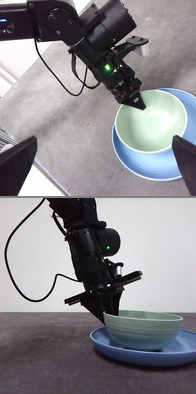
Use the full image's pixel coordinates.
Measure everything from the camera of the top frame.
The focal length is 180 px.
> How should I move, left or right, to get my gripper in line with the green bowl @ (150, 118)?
right
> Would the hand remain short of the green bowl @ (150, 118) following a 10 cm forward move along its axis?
Yes
